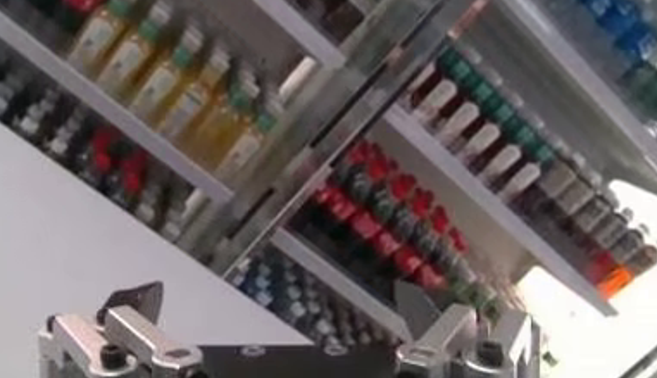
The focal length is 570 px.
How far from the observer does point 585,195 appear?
142.8cm

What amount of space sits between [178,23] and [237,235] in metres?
0.445

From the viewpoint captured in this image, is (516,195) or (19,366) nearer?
(19,366)

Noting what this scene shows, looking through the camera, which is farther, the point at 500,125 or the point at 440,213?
the point at 440,213

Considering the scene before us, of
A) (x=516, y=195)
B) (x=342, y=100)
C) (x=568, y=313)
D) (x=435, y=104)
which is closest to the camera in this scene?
(x=342, y=100)

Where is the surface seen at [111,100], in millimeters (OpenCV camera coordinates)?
(-416, -167, 1036)

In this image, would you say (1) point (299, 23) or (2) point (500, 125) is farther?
(2) point (500, 125)

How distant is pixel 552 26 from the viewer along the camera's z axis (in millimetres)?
1251

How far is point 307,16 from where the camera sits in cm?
113.9

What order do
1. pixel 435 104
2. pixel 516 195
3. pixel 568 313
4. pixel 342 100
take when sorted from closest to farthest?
1. pixel 342 100
2. pixel 435 104
3. pixel 516 195
4. pixel 568 313

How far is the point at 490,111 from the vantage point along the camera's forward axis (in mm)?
1311

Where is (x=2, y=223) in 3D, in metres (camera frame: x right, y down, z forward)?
(-0.264, 0.029, 0.430)

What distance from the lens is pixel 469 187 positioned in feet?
4.366

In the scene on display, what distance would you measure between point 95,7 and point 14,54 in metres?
0.291

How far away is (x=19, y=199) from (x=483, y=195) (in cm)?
106.4

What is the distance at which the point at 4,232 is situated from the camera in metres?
0.424

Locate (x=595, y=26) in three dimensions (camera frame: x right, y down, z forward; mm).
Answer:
(581, -358, 1320)

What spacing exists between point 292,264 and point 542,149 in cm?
66.0

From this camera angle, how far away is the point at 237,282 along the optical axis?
1.237m

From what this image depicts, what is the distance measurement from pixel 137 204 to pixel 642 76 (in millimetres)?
1170

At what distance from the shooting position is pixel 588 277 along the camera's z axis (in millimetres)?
1530

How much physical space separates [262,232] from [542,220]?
0.721m

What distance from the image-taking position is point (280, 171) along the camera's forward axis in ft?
3.617
